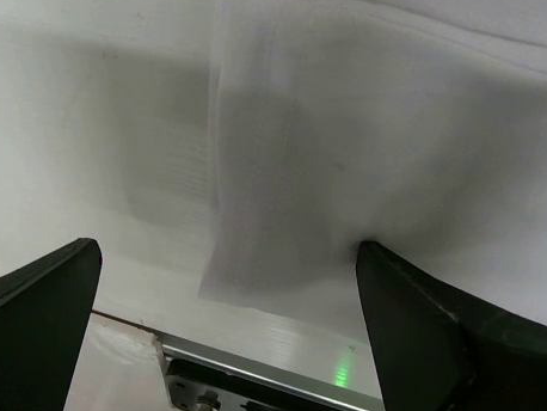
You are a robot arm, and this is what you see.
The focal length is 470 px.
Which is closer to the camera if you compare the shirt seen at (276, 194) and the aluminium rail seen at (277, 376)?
The shirt

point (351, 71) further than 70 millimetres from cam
Yes

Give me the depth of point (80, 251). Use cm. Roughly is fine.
13 centimetres

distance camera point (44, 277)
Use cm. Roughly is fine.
11 centimetres

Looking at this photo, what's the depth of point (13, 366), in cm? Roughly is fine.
9 centimetres

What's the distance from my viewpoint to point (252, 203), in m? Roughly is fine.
0.15 metres

